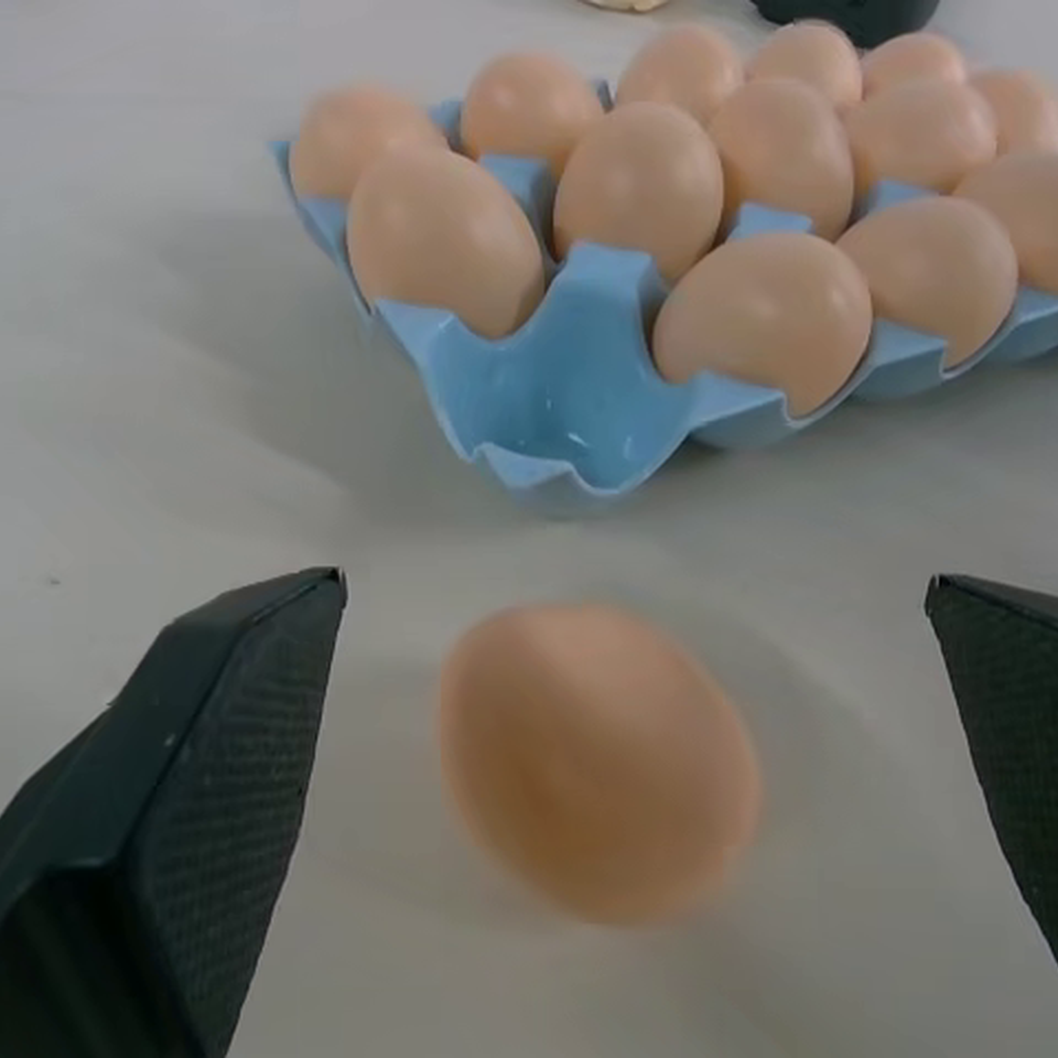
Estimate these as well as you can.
The real-world width of the loose egg at [596, 761] is close to 1.9 inches.
